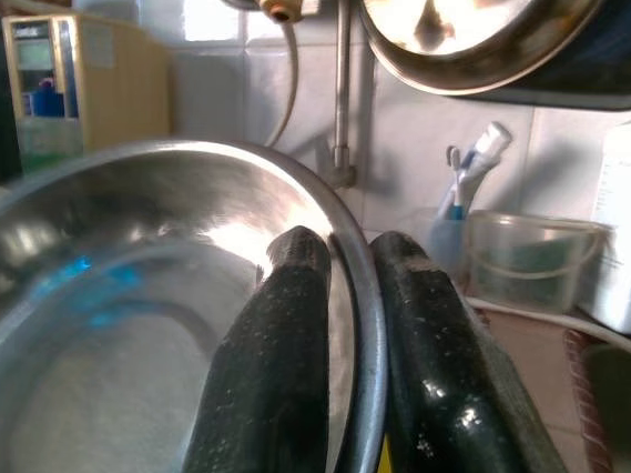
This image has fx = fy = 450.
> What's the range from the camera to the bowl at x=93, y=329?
about 15.7 cm
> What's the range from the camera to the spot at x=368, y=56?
about 54.7 cm
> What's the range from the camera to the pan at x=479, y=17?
about 41.2 cm
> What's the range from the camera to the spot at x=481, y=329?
about 6.7 cm
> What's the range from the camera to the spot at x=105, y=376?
about 14.2 cm
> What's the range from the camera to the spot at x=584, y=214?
about 49.5 cm
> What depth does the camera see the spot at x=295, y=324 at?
about 6.5 cm
